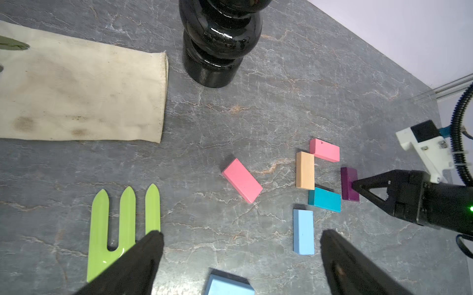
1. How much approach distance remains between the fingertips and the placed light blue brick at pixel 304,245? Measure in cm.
About 10.0 cm.
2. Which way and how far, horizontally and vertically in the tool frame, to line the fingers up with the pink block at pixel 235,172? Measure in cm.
0.3 cm left, then 5.4 cm down.
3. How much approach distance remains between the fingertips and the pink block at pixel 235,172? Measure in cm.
About 13.6 cm.
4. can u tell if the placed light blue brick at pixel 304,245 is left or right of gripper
Right.
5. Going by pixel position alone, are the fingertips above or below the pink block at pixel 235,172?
Below.
